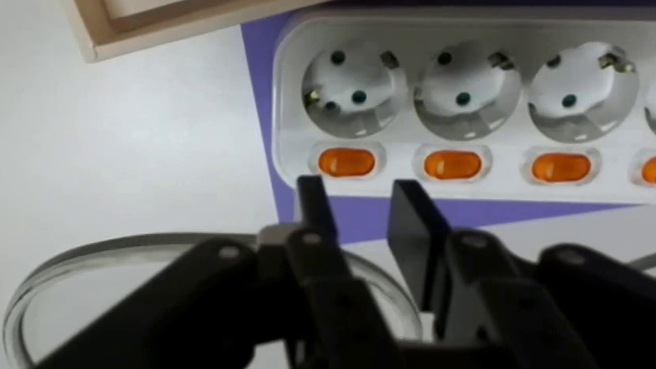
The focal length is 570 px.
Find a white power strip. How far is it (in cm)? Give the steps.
Location: (292, 121)
Edge pixels: (513, 202), (514, 10)
Size in pixels = √((514 - 513)² + (202 - 10)²) = 192 px
Physical size ≈ 7.7 cm
Distance = focal length · physical size / size in pixels = 570 · 7.7 / 192 = 22.9 cm
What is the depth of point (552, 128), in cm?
22.6
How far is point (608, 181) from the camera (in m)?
0.228
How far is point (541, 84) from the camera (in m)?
0.224
